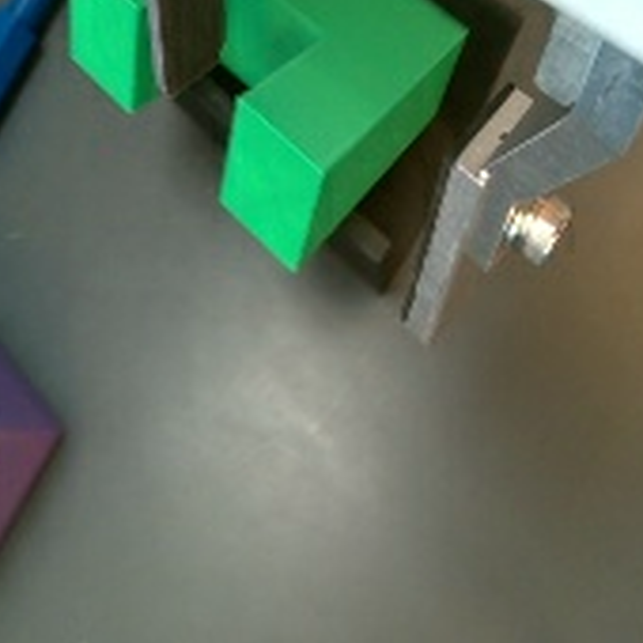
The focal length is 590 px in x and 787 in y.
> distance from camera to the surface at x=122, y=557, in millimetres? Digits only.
247
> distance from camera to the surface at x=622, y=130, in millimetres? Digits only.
94
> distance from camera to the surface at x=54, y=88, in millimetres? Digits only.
276
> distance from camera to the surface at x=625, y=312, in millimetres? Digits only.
236
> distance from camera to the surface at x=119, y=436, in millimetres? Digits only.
253
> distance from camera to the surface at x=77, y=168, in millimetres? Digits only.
270
